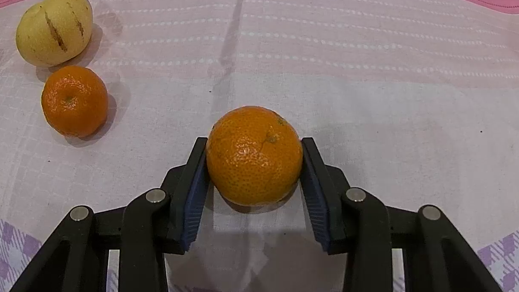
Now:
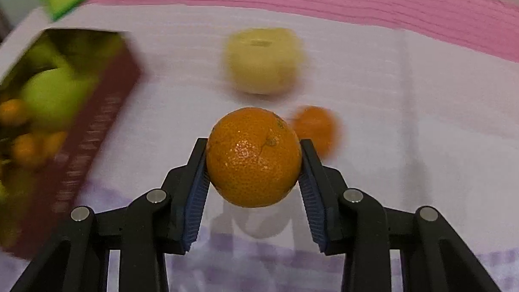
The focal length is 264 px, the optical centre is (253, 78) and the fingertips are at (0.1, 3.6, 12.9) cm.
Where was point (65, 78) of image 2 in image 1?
out of view
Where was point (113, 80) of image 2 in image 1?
out of view
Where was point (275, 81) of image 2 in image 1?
[52, 48]
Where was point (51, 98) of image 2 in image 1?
out of view
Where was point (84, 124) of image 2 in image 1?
out of view
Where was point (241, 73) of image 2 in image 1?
[22, 49]
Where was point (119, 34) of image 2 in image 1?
out of view
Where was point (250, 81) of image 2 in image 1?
[31, 55]
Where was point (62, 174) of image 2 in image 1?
out of view
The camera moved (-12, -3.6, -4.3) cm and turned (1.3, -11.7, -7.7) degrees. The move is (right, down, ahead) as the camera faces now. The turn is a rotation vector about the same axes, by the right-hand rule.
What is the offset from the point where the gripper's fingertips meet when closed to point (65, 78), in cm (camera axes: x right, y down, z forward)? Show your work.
In image 1: out of view, so can't triangulate
Estimated depth ≈ 20.4 cm
Right of the camera ≈ -18.0 cm
Down from the camera ≈ 0.0 cm
Offset = (right, down, depth) − fingertips = (-18.0, 0.0, 20.4) − (0.1, 3.6, 12.9) = (-18.1, -3.6, 7.5) cm
Would closing now pinch that exact spot? no
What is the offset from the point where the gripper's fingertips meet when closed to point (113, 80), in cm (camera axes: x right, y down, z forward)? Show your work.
In image 1: out of view, so can't triangulate
Estimated depth ≈ 21.8 cm
Right of the camera ≈ -12.9 cm
Down from the camera ≈ 0.3 cm
Offset = (right, down, depth) − fingertips = (-12.9, 0.3, 21.8) − (0.1, 3.6, 12.9) = (-13.0, -3.3, 8.9) cm
Would closing now pinch that exact spot? no
